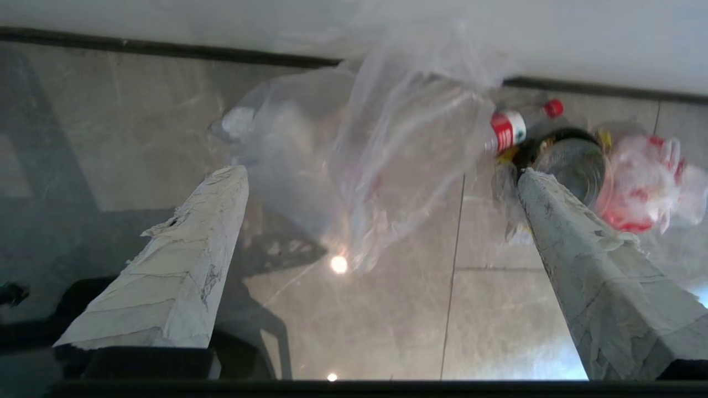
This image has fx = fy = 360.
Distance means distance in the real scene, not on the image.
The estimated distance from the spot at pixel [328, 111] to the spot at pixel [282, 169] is 13.0cm.
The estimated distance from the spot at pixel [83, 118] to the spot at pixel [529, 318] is 91.1cm.
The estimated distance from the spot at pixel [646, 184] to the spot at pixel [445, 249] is 39.0cm.
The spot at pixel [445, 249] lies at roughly 70.0cm from the camera.
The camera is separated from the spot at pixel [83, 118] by 58.3cm.
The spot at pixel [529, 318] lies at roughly 74.8cm from the camera.
